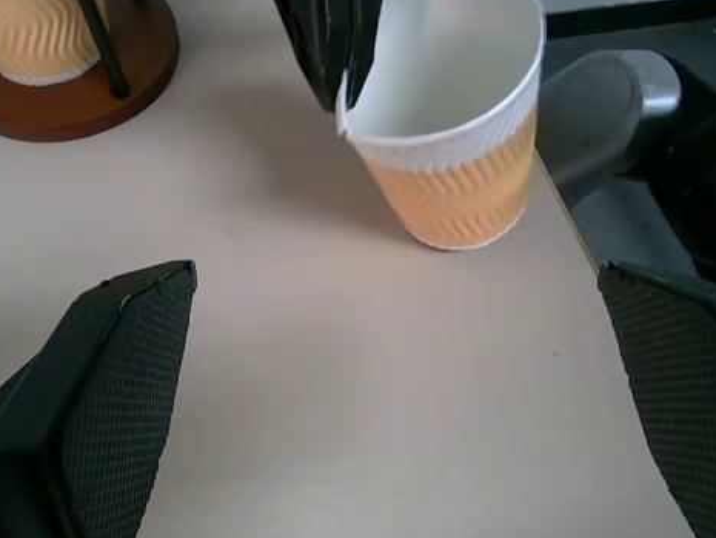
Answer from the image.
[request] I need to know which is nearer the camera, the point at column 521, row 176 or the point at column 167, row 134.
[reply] the point at column 521, row 176
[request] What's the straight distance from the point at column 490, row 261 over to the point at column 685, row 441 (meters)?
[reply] 0.163 m
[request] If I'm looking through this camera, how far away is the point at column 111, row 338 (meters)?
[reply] 0.071 m
